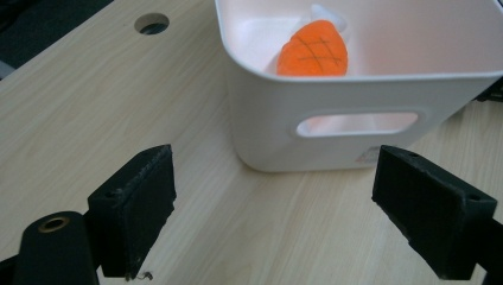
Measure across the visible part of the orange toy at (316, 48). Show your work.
Real span ≈ 7.1 cm
Edges: (282, 48), (345, 48)
Span in the image = 345 - 282 = 63 px
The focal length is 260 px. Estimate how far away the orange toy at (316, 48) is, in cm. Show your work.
Distance from the camera = focal length * real span / span in the image = 260 * 7.1 / 63 = 29.3 cm
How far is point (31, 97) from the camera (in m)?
0.302
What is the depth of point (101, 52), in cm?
33.9
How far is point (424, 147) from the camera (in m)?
0.288
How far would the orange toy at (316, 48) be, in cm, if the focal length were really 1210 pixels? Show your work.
Distance from the camera = focal length * real span / span in the image = 1210 * 7.1 / 63 = 136.4 cm
